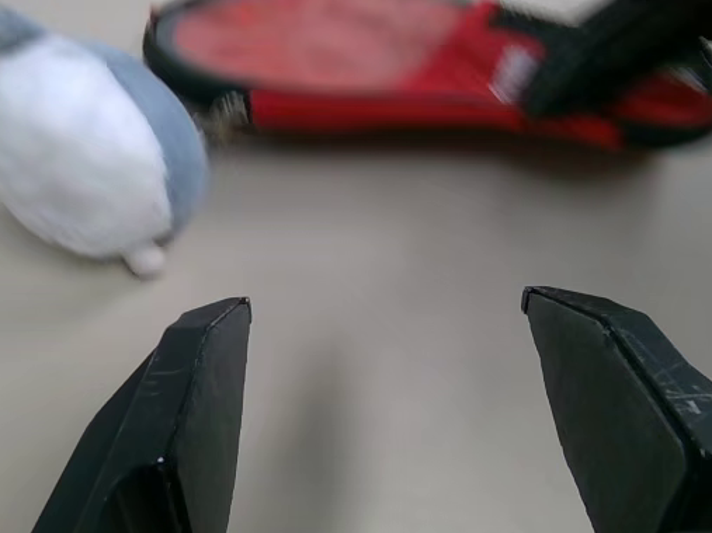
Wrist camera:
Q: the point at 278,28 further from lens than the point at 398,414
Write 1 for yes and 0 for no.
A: 1
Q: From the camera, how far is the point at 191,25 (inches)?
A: roughly 9.5 inches
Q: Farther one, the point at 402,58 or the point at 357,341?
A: the point at 402,58
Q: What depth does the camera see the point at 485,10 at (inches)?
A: roughly 9.4 inches
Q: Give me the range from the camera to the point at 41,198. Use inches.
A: roughly 6.7 inches
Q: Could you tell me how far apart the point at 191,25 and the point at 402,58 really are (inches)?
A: roughly 3.8 inches
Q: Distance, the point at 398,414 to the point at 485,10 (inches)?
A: roughly 7.0 inches
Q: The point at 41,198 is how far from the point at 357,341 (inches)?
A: roughly 4.4 inches
